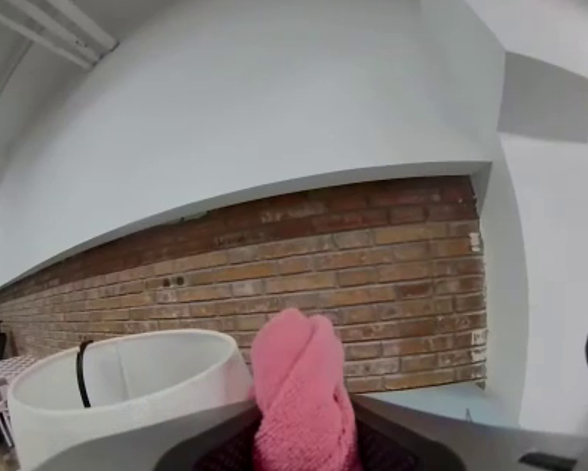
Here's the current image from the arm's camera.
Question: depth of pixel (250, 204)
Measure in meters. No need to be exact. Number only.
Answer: 0.77

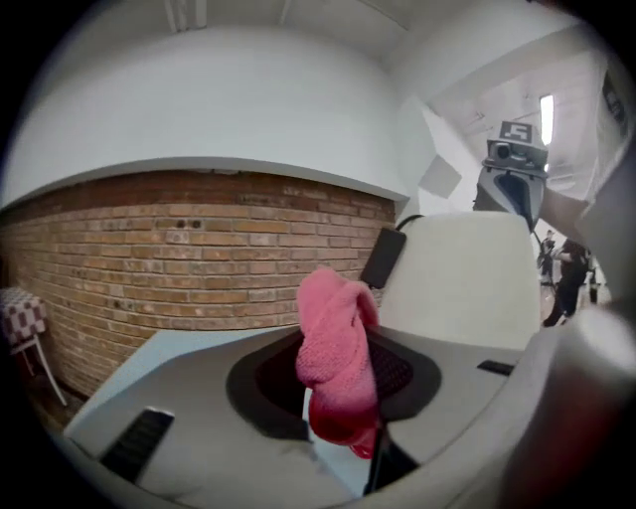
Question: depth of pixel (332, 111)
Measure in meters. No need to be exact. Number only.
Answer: 0.59

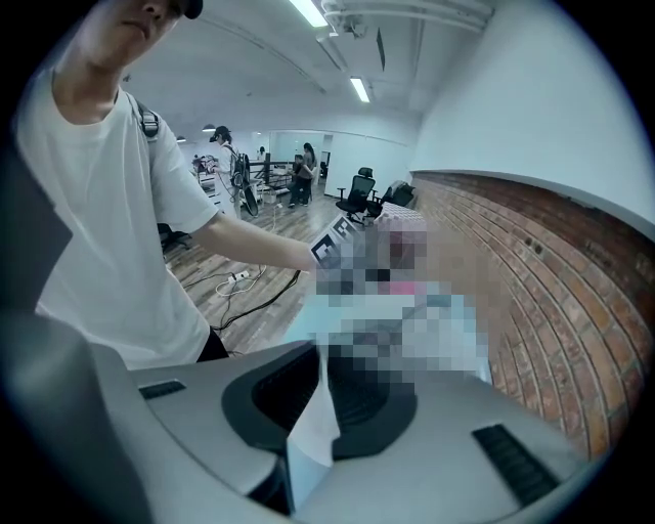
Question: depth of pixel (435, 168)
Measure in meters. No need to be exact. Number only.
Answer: 1.41

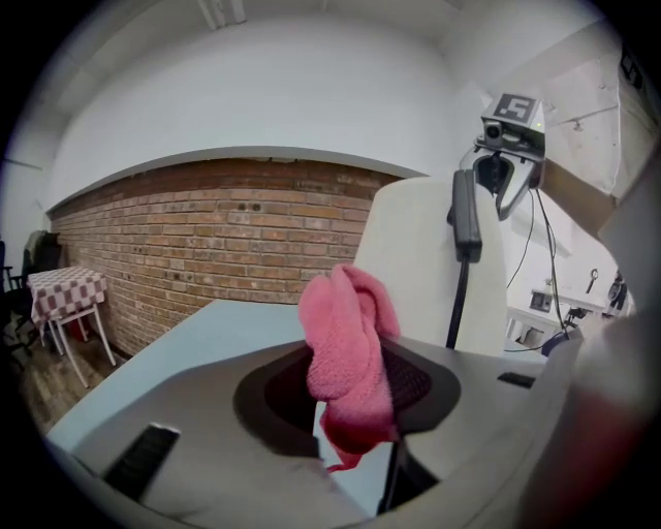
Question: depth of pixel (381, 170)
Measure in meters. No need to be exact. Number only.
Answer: 0.65

